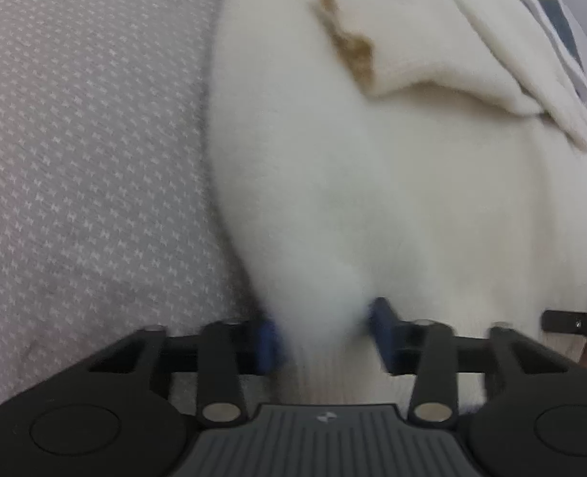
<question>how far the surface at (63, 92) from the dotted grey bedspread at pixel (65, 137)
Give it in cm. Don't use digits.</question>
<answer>Two centimetres.</answer>
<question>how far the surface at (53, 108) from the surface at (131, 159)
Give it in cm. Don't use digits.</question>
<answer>Five centimetres.</answer>
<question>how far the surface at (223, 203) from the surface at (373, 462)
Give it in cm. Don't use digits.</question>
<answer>Twelve centimetres.</answer>
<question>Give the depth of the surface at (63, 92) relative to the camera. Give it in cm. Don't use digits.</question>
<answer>Thirteen centimetres.</answer>
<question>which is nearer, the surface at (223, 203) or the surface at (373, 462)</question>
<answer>The surface at (373, 462).</answer>
